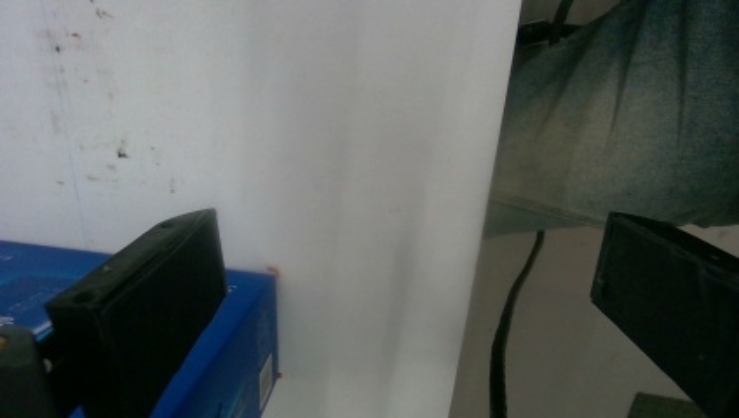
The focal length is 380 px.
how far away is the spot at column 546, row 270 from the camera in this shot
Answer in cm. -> 100.8 centimetres
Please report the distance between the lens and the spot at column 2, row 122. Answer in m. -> 0.269 metres
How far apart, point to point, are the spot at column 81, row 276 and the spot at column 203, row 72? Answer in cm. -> 16.1 centimetres
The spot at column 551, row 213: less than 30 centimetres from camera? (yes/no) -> no
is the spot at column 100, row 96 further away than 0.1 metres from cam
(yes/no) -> yes
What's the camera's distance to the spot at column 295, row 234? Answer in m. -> 0.271 metres
